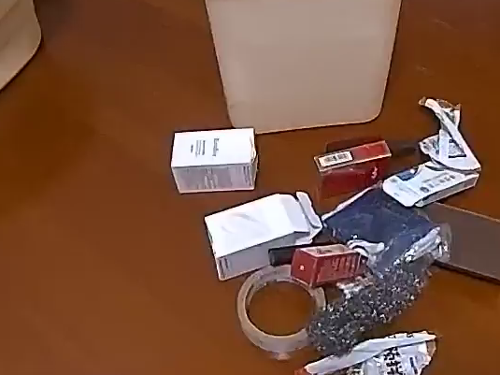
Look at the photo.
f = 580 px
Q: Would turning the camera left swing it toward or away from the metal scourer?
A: away from
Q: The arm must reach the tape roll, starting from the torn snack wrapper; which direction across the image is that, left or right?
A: left
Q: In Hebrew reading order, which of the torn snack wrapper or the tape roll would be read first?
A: the torn snack wrapper
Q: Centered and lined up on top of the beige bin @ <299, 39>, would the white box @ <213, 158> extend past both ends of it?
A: no
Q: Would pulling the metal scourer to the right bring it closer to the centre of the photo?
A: no
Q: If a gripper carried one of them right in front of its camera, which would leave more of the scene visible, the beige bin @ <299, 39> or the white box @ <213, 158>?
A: the white box
